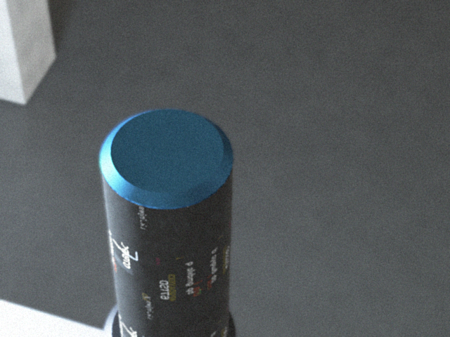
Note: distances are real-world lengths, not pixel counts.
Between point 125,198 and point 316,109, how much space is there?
165.2 cm

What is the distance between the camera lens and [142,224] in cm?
39.7

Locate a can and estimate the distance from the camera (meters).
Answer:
(169,223), 0.394 meters

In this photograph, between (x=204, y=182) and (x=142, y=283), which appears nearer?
(x=204, y=182)

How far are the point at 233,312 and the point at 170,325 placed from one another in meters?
1.27

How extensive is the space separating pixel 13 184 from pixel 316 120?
599mm

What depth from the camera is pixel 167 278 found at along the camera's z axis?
0.42 metres

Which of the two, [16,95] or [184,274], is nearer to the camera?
[184,274]

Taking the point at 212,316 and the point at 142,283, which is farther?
the point at 212,316

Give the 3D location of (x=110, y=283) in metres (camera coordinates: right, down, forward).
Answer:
(-0.198, 0.199, 1.737)

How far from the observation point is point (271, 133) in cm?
197.7

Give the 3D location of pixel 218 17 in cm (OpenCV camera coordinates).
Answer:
(-1.5, -32.8, 220.0)

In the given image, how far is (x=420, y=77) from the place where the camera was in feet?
6.84

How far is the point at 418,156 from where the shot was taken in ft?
6.37

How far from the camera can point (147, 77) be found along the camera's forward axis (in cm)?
207.4

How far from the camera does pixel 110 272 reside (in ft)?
5.75

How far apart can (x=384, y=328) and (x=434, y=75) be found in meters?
0.63

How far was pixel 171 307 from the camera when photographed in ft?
1.44
